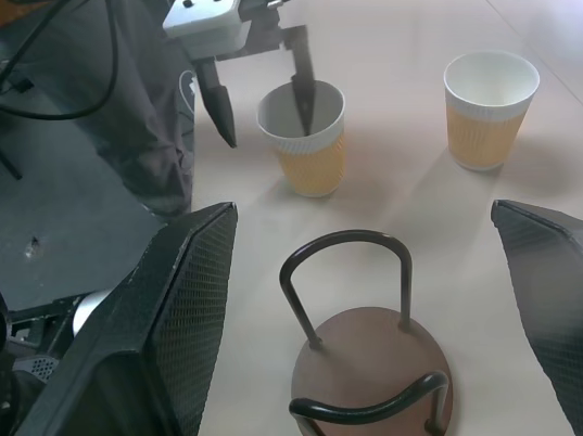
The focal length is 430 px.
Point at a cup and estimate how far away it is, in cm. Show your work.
Position in the image: (490, 84)
Edges: (491, 51), (491, 168)
Apparent size = 168 - 51 = 117 px
Physical size: about 10.1 cm
Distance from the camera = focal length * physical size / apparent size = 430 * 10.1 / 117 = 37.1 cm
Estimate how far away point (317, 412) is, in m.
0.174
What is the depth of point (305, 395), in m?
0.280
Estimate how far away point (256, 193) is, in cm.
40.2
